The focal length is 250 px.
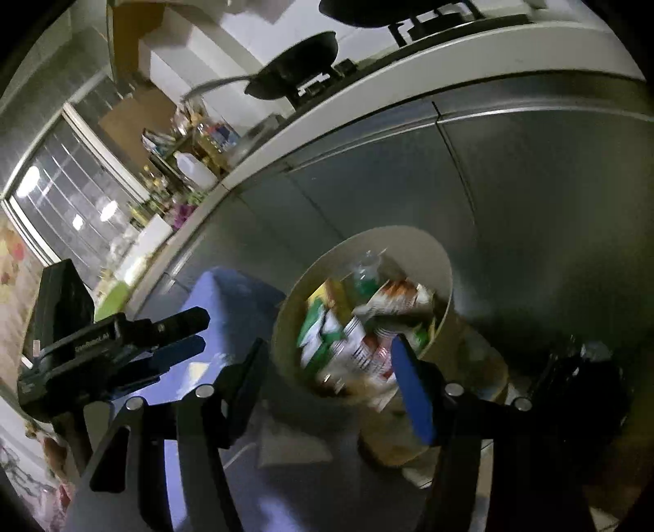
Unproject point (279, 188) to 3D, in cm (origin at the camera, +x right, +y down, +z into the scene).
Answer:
(-12.9, -23.6, 61.3)

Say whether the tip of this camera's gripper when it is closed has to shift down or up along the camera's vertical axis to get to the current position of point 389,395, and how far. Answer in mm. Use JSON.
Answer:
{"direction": "down", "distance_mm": 64}

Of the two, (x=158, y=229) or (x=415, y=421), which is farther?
(x=158, y=229)

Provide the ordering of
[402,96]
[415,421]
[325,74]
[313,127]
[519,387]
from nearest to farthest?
[415,421] < [402,96] < [313,127] < [519,387] < [325,74]

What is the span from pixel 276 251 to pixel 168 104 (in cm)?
119.5

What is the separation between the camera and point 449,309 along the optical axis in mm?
175

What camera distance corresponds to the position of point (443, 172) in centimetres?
28.5

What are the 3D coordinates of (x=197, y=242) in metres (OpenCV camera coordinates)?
(-0.450, -0.124, 0.766)

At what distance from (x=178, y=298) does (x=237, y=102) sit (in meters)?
0.95

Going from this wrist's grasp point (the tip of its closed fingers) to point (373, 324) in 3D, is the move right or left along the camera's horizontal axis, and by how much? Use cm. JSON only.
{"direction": "right", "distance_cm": 4.2}

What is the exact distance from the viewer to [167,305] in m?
0.73

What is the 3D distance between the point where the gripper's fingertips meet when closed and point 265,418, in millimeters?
123

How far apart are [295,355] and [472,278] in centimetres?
34.3

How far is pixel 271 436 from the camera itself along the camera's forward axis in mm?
177

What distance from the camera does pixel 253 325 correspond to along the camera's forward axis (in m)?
0.36

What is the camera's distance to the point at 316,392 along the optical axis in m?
0.22

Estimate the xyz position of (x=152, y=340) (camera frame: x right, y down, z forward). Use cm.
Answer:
(-11.7, 4.1, 13.3)

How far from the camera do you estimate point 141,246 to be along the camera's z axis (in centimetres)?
101.7

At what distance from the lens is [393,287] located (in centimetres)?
27.6

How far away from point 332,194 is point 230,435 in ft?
1.60

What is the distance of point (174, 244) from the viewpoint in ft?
2.35

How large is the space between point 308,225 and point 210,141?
65.6 cm

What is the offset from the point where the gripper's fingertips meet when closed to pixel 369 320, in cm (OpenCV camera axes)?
(3.8, 0.3, 10.5)

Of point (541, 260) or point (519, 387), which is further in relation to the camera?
point (519, 387)

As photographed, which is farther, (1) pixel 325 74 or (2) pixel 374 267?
(1) pixel 325 74

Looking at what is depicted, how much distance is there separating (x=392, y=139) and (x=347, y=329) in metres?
0.25

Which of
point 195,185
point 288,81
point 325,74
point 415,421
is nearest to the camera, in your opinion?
point 415,421
